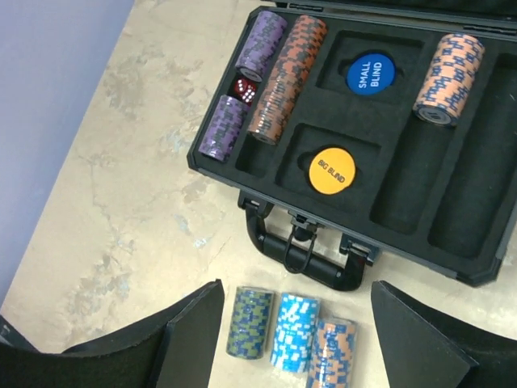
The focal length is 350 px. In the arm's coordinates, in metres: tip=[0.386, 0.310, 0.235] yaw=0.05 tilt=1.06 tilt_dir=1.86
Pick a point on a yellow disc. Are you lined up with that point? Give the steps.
Yellow disc: at (333, 166)
Going straight down, the gripper lands at: (387, 292)
Error right in the picture ≈ -0.037 m
Error up in the picture ≈ 0.121 m
Picture right, in the arm's axes = (cos(yaw), sin(yaw)) = (cos(0.05), sin(0.05)) = (0.999, 0.050)
Picture up, in the arm's axes = (-sin(yaw), cos(yaw)) = (-0.050, 0.999)
Move = error right × picture right + error up × picture up = -0.037 × (0.999, 0.050) + 0.121 × (-0.050, 0.999) = (-0.043, 0.119) m
Target = tip + move = (0.386, 0.310) + (-0.043, 0.119) = (0.343, 0.429) m
Length of the move = √((-0.043)² + 0.119²) = 0.127 m
Lined up (within 0.02 m)? 0.127 ≥ 0.02, so no
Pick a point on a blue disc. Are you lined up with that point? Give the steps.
Blue disc: at (371, 74)
Going straight down, the gripper lands at: (387, 292)
Error right in the picture ≈ 0.008 m, ignoring height (the point only appears left of the landing spot because of the viewpoint)
Error up in the picture ≈ 0.212 m
Picture right, in the arm's axes = (cos(yaw), sin(yaw)) = (cos(0.05), sin(0.05)) = (0.999, 0.050)
Picture up, in the arm's axes = (-sin(yaw), cos(yaw)) = (-0.050, 0.999)
Move = error right × picture right + error up × picture up = 0.008 × (0.999, 0.050) + 0.212 × (-0.050, 0.999) = (-0.003, 0.212) m
Target = tip + move = (0.386, 0.310) + (-0.003, 0.212) = (0.383, 0.522) m
Length of the move = √((-0.003)² + 0.212²) = 0.212 m
Lined up (within 0.02 m)? 0.212 ≥ 0.02, so no
